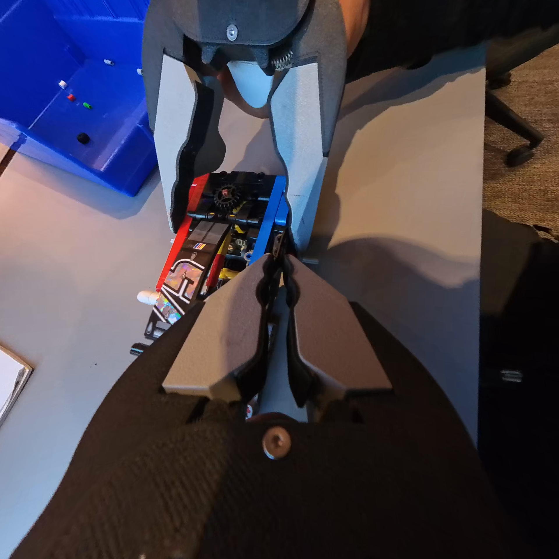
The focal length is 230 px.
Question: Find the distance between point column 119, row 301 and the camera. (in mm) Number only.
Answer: 225

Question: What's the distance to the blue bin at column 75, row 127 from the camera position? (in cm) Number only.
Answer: 32.4

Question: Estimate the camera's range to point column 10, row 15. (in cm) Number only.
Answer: 29.8

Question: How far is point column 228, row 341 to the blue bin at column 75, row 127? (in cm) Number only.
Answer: 42.9

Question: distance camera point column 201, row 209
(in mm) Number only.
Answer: 168

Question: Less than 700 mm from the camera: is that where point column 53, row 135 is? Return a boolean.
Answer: True

